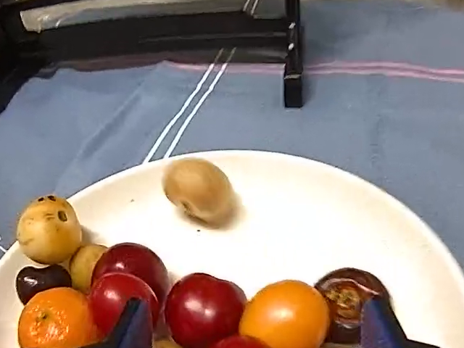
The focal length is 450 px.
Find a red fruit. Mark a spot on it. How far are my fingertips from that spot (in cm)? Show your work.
Where the fingertips would meet: pixel (263, 316), depth ≈ 12.9 cm
Red fruit: pixel (202, 307), depth ≈ 18.8 cm
Ahead = object depth − fingertip depth = 18.8 − 12.9 = 5.9 cm
Right of the fingertips ≈ -2.6 cm
Down from the fingertips ≈ 1.3 cm
Total distance = √(ahead² + right² + down²) = √(5.9² + (-2.6)² + 1.3²) = 6.6 cm
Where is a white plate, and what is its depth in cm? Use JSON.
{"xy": [307, 218], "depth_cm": 25.7}
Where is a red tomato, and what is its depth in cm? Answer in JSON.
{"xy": [110, 293], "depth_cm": 17.7}
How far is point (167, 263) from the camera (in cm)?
25.4
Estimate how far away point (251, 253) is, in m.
0.253
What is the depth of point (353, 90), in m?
0.386
